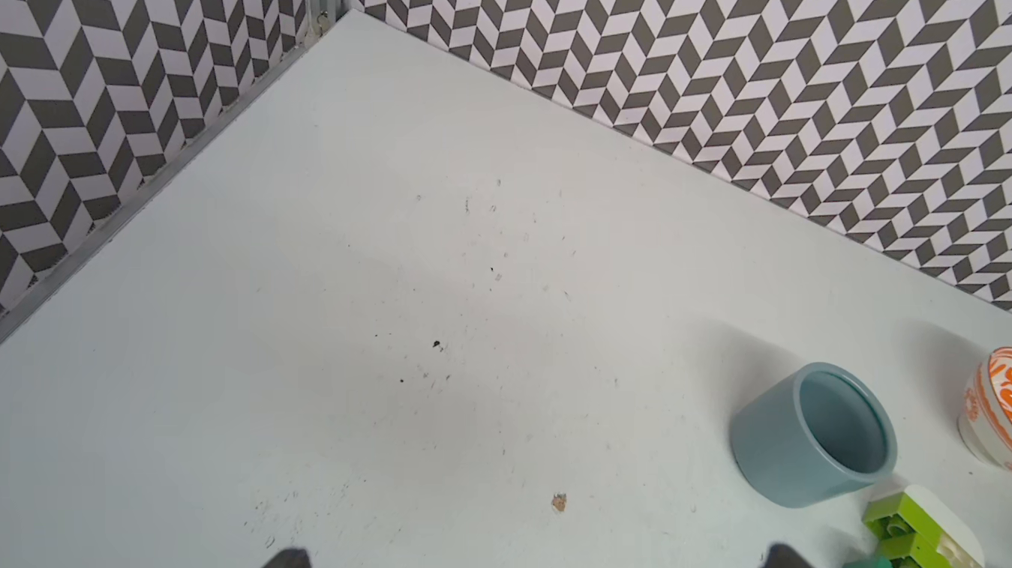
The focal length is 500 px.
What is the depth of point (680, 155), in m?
0.578
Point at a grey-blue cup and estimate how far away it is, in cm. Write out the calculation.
Position in the image: (793, 459)
Opposite edges: (750, 483), (877, 400)
Size in pixels = sqrt((877 - 750)**2 + (483 - 400)**2) = 152 px
Actual size ~ 10.0 cm
Distance = focal length * actual size / size in pixels = 500 * 10.0 / 152 = 32.9 cm
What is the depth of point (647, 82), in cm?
53.3
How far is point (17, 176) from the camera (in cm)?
30.2
